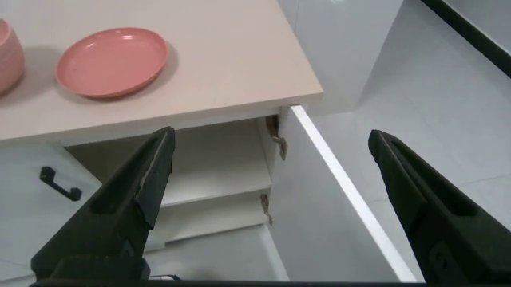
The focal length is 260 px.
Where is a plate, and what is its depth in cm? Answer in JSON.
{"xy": [110, 64], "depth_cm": 42.4}
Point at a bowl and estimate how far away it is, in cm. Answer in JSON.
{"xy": [13, 54], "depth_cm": 35.2}
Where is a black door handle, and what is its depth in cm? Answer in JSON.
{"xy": [73, 194], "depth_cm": 47.1}
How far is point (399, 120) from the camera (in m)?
1.361
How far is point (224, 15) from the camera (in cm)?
53.1
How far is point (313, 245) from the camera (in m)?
0.507
